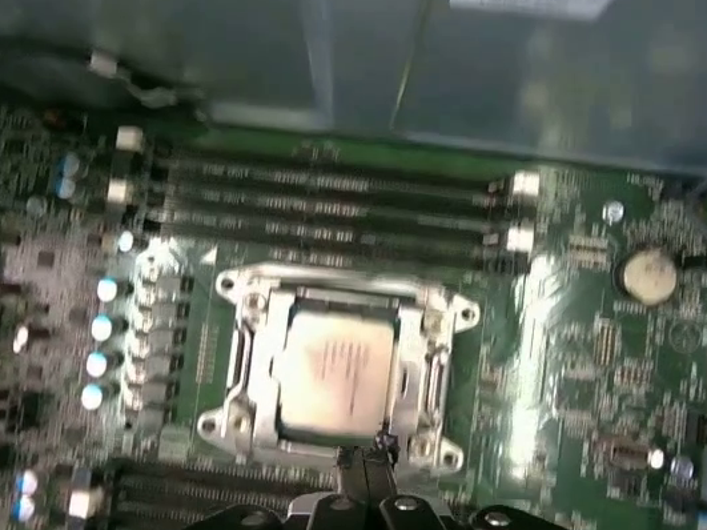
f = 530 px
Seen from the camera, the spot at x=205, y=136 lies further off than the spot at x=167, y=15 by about 3.0 inches.
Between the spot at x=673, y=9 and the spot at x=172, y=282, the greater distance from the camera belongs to the spot at x=172, y=282.
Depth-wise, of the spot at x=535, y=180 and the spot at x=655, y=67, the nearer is the spot at x=655, y=67.
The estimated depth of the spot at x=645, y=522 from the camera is 8.1 inches.
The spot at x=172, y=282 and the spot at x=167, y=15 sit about 3.9 inches from each other.
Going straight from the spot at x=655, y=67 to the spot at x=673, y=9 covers 1.0 inches.
